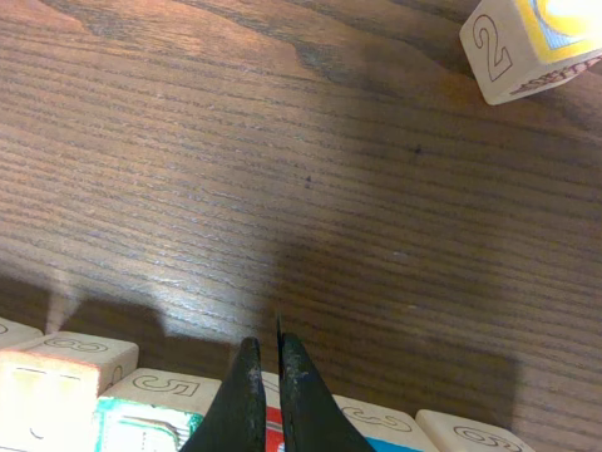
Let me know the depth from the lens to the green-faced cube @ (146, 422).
Approx. 103 millimetres.
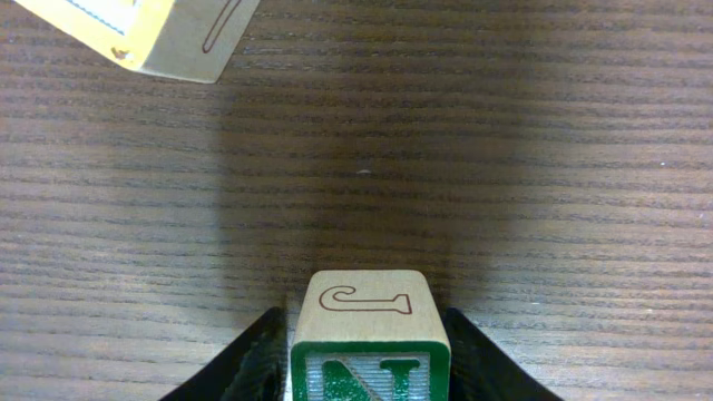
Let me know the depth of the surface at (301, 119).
Approx. 85 millimetres.
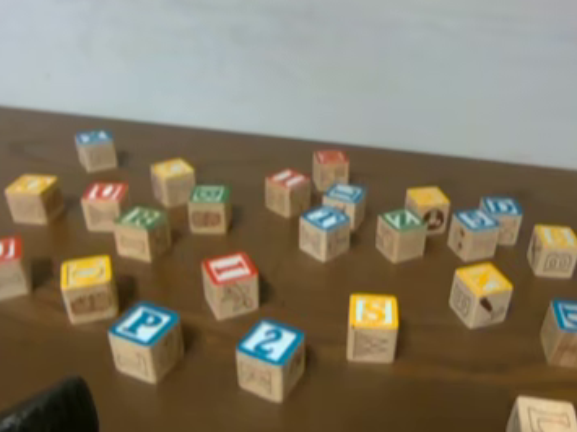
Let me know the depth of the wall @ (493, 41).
Approx. 528 millimetres.
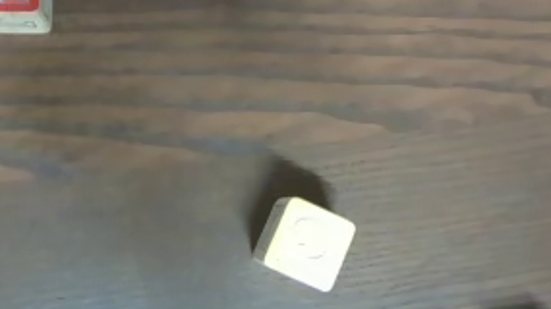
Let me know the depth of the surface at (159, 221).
Approx. 276 millimetres.
